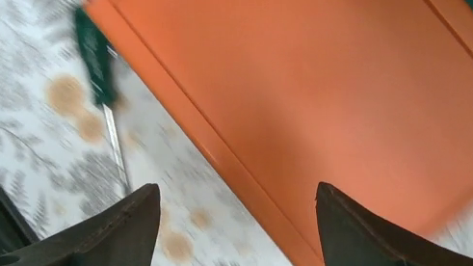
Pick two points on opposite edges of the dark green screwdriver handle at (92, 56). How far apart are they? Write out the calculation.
Real size ≈ 2.3 cm
Opposite edges: (83, 59), (108, 53)
Size in pixels = √((108 − 83)² + (59 − 53)²) = 26 px
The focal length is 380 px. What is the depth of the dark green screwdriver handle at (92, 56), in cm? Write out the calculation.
Distance from the camera = focal length × real size ÷ size in pixels = 380 × 2.3 ÷ 26 = 33.6 cm
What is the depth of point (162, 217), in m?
0.37
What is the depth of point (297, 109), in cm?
21.3
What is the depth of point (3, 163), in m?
0.39
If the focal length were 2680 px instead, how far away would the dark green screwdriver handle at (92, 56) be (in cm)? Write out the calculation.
Distance from the camera = focal length × real size ÷ size in pixels = 2680 × 2.3 ÷ 26 = 237.1 cm
